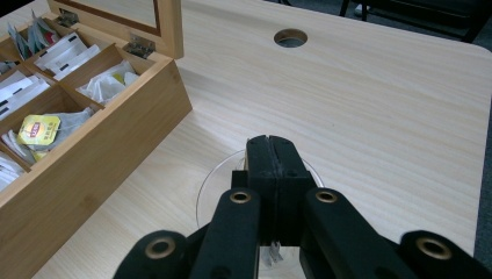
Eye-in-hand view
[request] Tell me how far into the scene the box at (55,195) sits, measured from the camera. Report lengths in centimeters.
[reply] Approximately 19.9 centimeters.
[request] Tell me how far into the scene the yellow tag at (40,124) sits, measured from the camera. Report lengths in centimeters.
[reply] Approximately 22.6 centimeters.
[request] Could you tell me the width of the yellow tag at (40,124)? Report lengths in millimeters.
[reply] Approximately 31 millimeters.
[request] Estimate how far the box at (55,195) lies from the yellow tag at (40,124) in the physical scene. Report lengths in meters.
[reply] Approximately 0.072 meters.
